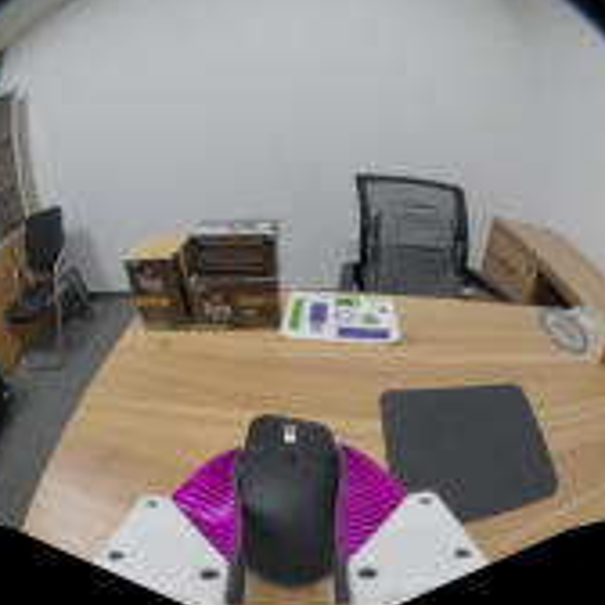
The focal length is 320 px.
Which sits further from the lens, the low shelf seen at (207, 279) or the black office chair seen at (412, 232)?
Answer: the black office chair
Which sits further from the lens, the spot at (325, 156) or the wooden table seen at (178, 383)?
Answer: the spot at (325, 156)
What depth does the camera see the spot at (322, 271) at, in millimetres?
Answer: 1828 millimetres
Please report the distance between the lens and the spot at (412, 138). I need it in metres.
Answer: 1.375 metres
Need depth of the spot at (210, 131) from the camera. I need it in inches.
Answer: 56.0 inches
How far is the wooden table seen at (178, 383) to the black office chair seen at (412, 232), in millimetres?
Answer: 814 millimetres
